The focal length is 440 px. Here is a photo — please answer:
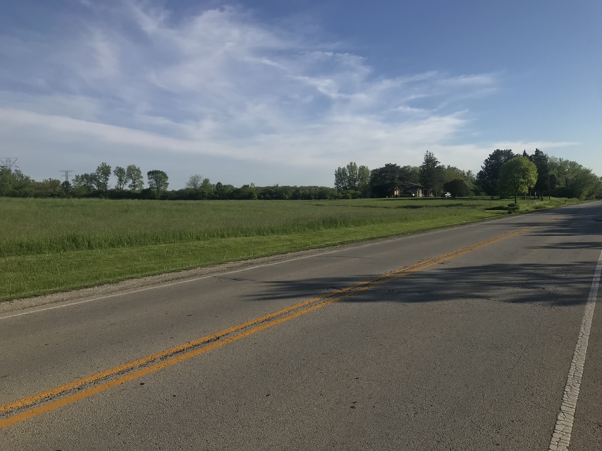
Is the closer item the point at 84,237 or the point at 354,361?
the point at 354,361

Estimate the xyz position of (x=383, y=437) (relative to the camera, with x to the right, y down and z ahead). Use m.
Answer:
(0.67, 1.73, 3.60)

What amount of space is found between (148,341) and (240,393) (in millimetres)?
2194

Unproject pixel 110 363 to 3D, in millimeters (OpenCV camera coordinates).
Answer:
(-2212, 1613, 5152)

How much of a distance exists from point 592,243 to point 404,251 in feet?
26.7

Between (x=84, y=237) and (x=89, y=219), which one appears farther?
(x=89, y=219)

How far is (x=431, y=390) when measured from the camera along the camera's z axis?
4438 mm

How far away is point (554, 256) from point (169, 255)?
42.3 feet

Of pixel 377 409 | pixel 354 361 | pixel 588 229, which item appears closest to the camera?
pixel 377 409

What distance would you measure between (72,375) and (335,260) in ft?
32.4

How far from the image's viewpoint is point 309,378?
471 centimetres

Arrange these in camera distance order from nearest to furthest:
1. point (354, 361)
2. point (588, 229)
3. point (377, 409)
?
point (377, 409)
point (354, 361)
point (588, 229)

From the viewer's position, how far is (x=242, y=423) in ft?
12.5

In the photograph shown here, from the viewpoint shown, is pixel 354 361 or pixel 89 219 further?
pixel 89 219

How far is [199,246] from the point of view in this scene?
17.5 m

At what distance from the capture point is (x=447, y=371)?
492cm

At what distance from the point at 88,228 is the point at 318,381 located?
1757 centimetres

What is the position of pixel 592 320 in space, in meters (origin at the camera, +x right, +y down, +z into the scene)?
(4.53, 1.49, 6.88)

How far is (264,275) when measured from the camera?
1147 centimetres

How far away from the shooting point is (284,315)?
7219 mm

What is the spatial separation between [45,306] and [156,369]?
4.55 metres

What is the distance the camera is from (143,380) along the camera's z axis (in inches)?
183

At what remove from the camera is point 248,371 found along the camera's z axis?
4.89 metres
